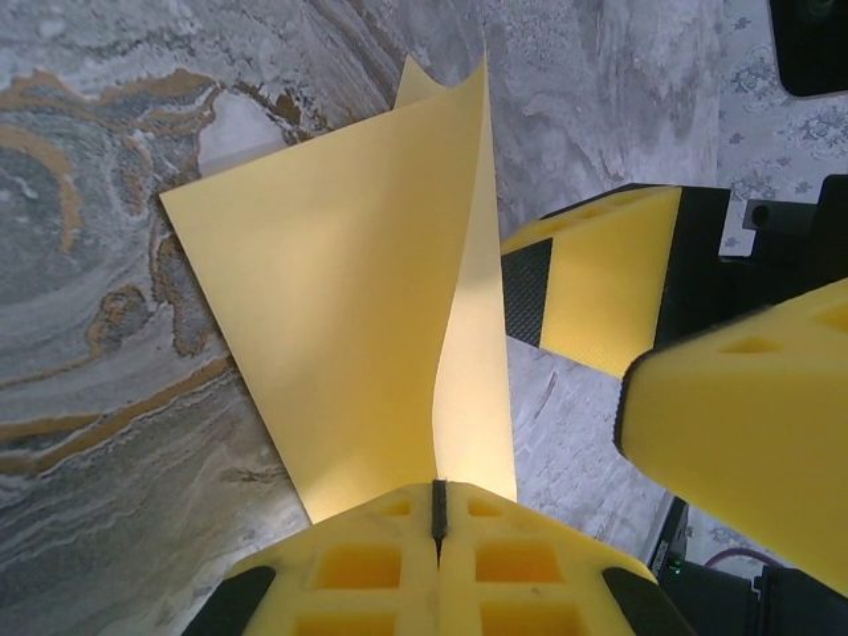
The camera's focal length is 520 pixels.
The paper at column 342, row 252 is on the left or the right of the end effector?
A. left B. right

A. left

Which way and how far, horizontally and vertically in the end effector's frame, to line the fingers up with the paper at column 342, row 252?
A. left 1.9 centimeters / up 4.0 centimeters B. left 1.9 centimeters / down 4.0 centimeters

A. left 1.9 centimeters / up 4.0 centimeters

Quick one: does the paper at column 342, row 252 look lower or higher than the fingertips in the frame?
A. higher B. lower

A. higher

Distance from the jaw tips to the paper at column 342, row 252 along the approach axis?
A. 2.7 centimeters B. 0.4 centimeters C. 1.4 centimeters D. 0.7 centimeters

A. 2.7 centimeters

